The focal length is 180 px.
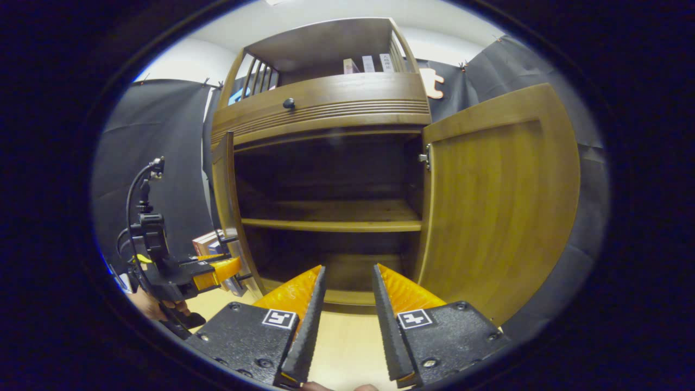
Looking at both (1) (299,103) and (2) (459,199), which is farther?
(1) (299,103)

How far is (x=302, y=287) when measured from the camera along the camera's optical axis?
105 millimetres

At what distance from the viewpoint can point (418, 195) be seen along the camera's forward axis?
1.358ft

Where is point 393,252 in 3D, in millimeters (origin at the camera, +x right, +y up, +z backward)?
(213, -283, -774)

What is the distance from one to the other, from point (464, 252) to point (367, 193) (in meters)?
0.52

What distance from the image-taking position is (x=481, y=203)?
0.16 meters

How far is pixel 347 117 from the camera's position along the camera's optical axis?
318 mm

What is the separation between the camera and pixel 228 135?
6.54 inches

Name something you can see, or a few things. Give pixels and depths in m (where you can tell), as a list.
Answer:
- wooden shelf (331,222): 0.419 m
- pale wooden floor (347,342)
- dark brown shoe cabinet (326,108): 0.321 m
- bottom board (336,271): 0.644 m

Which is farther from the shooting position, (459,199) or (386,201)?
(386,201)

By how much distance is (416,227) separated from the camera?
14.57 inches

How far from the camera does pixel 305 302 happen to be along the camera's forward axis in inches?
3.39

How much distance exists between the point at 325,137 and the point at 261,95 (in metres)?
0.24

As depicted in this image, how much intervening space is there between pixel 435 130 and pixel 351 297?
0.56m

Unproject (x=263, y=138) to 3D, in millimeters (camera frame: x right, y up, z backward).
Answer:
(-202, 166, -355)

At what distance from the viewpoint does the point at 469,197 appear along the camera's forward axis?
185mm

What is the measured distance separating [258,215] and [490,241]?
565 millimetres

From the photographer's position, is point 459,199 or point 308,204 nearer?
point 459,199
